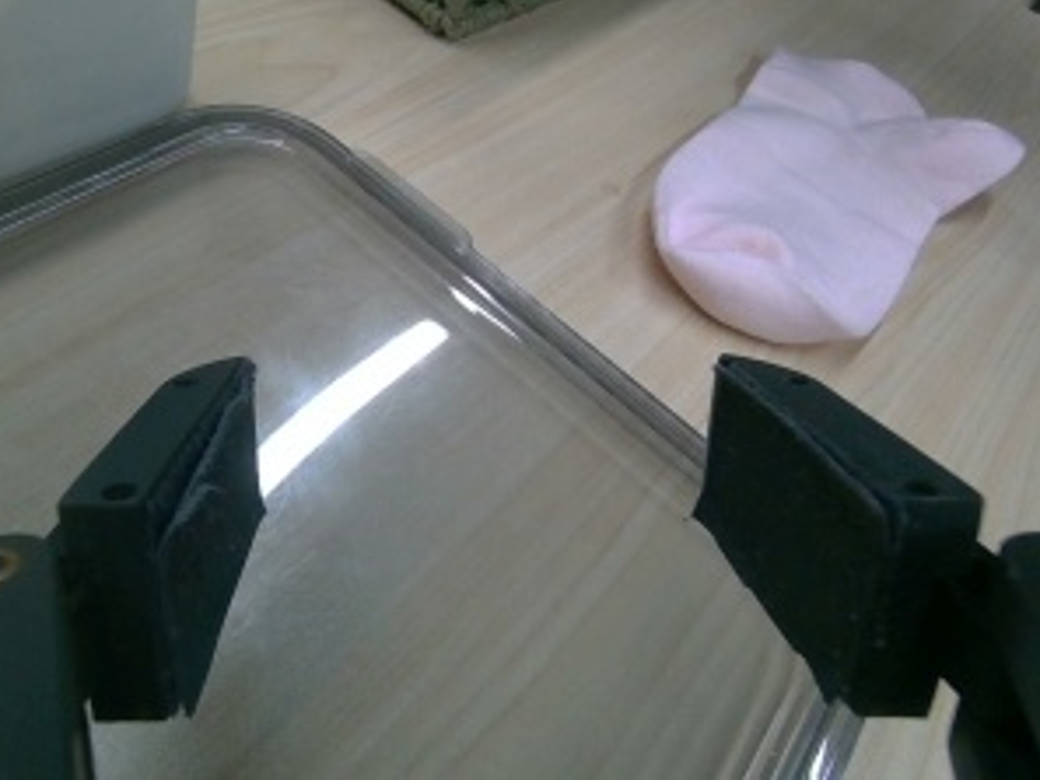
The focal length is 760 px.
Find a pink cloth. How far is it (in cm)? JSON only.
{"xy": [810, 187], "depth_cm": 25.8}
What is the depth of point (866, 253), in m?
0.239
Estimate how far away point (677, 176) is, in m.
0.236
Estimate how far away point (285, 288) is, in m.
0.180
